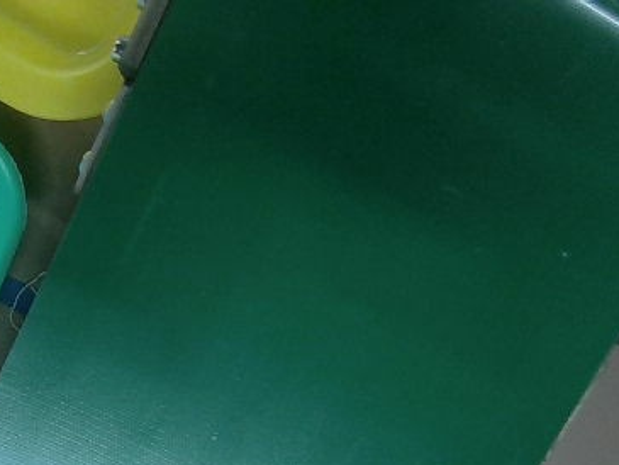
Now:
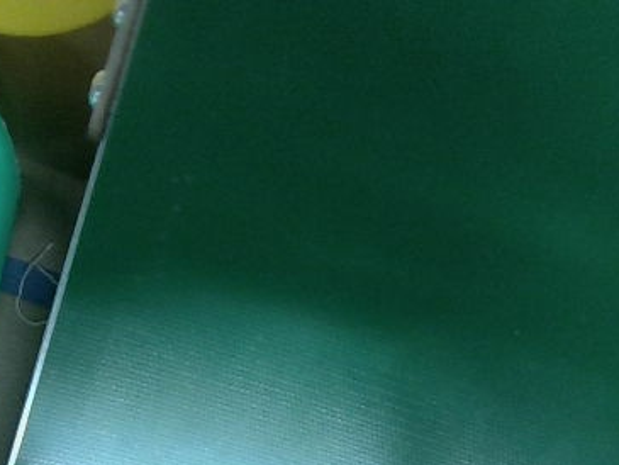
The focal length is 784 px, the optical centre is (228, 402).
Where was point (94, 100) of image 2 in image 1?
[80, 168]
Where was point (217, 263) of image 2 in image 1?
[150, 292]
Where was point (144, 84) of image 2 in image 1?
[114, 162]
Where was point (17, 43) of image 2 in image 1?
[41, 120]
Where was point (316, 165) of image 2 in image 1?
[226, 233]
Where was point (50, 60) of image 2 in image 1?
[63, 135]
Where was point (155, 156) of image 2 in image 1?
[115, 212]
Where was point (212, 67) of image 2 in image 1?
[162, 157]
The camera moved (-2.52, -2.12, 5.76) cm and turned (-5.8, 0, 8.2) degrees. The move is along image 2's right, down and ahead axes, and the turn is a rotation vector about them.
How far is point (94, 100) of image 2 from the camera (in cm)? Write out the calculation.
Same point in image 1: (80, 168)
Lens distortion: small
Corrected for the turn = (80, 168) rotated by (5.8, 0, -8.2) degrees = (36, 104)
Disparity in x = 36 - 94 = -58 px
Pixels from centre = 36 - 228 = -192 px
Depth = (focal length * move right - pixels from centre * move ahead) / disparity = (784 * (-2.52) - (-192) * 5.76) / (-58) = (-1975.68 - (-1105.92)) / (-58) = -869.76 / (-58) = 15.0 cm
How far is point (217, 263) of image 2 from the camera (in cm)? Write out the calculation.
Same point in image 1: (150, 292)
Lens distortion: small
Corrected for the turn = (150, 292) rotated by (5.8, 0, -8.2) degrees = (128, 223)
Disparity in x = 128 - 217 = -89 px
Pixels from centre = 128 - 228 = -100 px
Depth = (focal length * move right - pixels from centre * move ahead) / disparity = (784 * (-2.52) - (-100) * 5.76) / (-89) = (-1975.68 - (-576)) / (-89) = -1399.68 / (-89) = 15.7 cm
